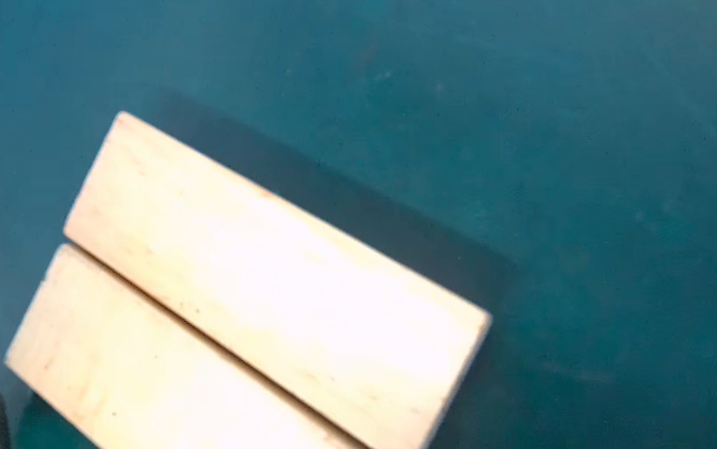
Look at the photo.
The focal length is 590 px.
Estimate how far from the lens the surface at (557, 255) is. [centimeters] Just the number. 9.9
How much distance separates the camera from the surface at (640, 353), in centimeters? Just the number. 9.3
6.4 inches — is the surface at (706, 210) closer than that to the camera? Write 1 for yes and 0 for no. 1
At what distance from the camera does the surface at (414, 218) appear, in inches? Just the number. 4.2
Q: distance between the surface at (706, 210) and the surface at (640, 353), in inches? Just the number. 0.9
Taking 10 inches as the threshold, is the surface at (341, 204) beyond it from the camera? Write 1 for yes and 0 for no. 0
